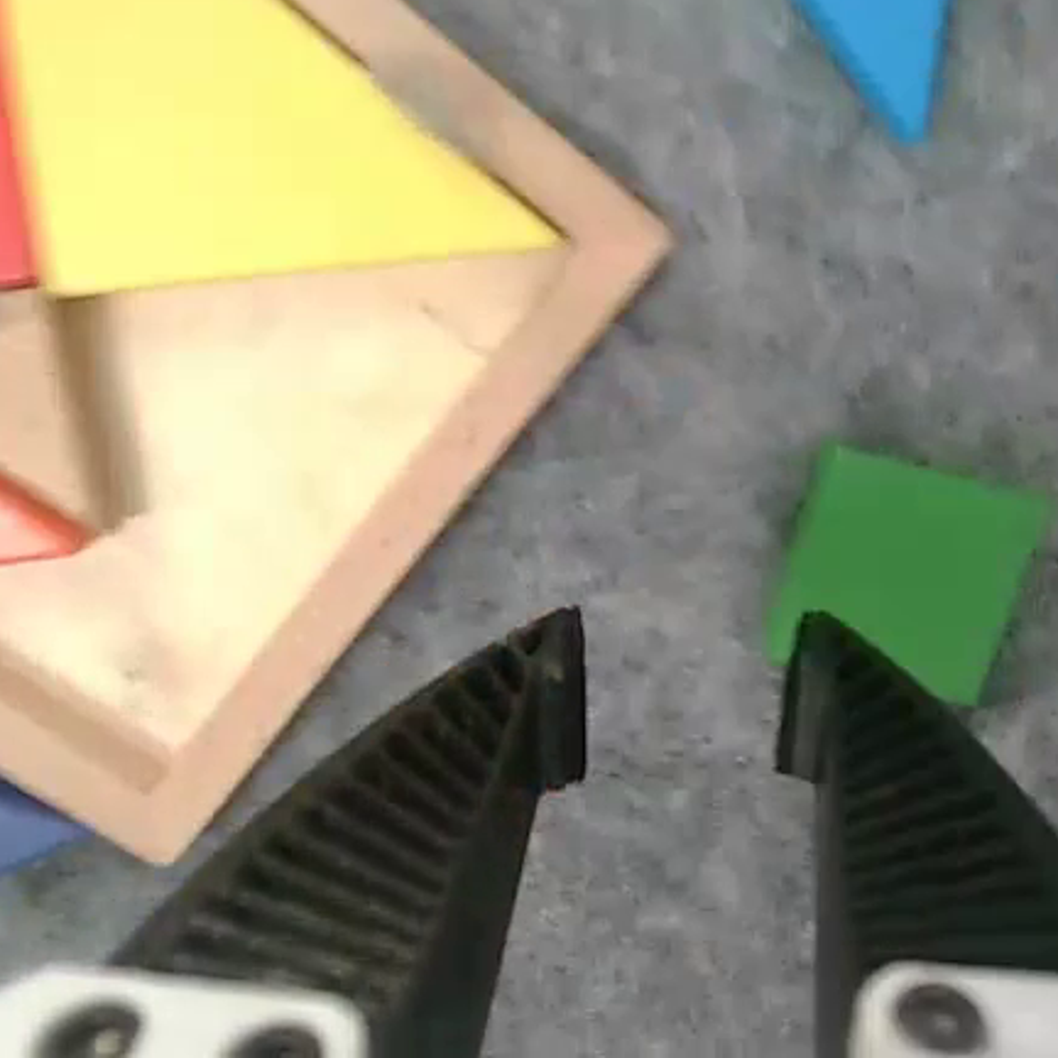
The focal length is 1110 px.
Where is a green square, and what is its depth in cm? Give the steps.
Location: (912, 566)
Endpoints: (786, 548), (1014, 607)
Span in the image = sqrt((1014 - 786)**2 + (607 - 548)**2) = 236 px
Physical span ~ 3.7 cm
Distance from the camera = focal length * physical span / span in the image = 1110 * 3.7 / 236 = 17.4 cm
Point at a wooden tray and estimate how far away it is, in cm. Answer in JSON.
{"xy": [598, 287], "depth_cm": 16.1}
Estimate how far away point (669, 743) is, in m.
0.18
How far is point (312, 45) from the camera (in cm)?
15.1
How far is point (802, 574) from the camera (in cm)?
16.9
